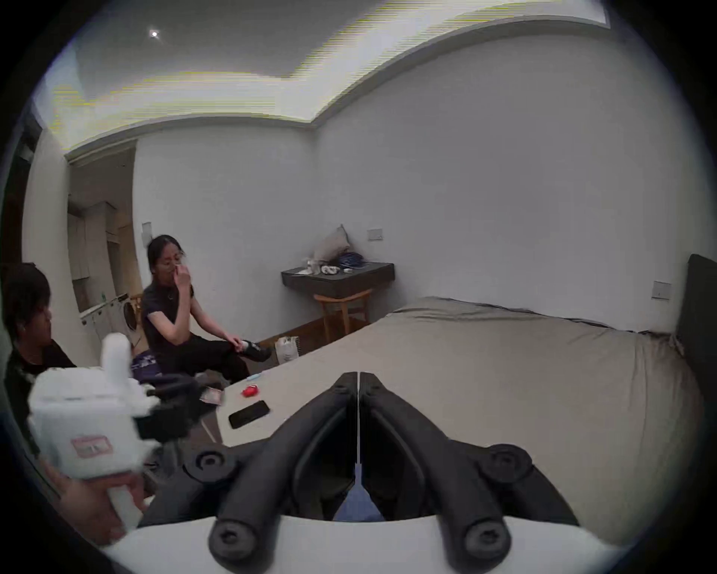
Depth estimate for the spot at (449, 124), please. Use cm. About 105.3cm.
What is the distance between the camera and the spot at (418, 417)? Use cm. 6.9cm or so.
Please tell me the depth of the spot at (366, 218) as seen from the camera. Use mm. Close to 1843mm.
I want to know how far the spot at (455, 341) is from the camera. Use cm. Around 89.8cm.
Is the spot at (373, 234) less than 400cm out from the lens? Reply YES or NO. YES
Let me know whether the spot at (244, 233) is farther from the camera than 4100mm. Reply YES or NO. NO
